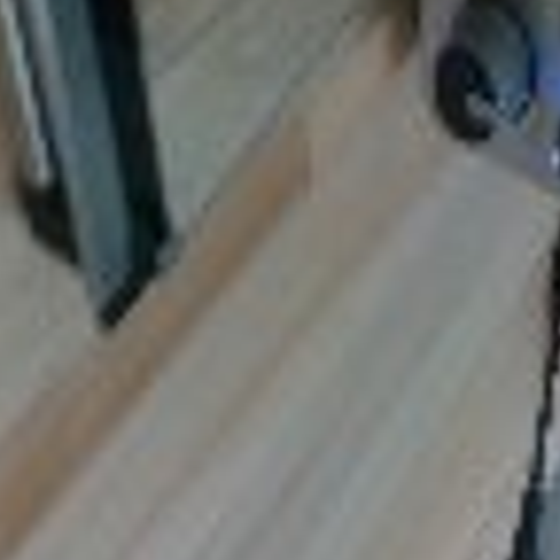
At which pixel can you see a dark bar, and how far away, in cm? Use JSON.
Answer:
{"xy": [73, 66], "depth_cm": 24.7}

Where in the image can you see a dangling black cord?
(548, 377)

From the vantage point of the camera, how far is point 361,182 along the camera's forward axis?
1.381 ft

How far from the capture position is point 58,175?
264 millimetres

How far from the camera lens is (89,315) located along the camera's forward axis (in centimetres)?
31.1

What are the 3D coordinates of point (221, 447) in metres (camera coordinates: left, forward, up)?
(0.024, 0.387, -0.051)

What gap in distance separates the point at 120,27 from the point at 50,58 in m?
0.022

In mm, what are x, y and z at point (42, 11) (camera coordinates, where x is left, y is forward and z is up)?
(58, 239, 49)

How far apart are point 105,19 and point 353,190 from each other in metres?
0.185

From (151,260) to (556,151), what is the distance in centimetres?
16.4

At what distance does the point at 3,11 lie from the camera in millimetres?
243

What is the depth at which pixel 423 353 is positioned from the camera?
517 mm

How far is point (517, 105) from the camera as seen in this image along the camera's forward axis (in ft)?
1.155

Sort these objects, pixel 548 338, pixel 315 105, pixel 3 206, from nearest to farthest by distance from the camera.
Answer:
pixel 3 206, pixel 315 105, pixel 548 338

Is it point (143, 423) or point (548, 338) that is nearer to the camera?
point (143, 423)

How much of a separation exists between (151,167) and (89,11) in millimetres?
39

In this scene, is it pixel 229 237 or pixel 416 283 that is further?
pixel 416 283

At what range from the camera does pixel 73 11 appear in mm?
244

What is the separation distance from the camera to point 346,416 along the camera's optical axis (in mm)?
468
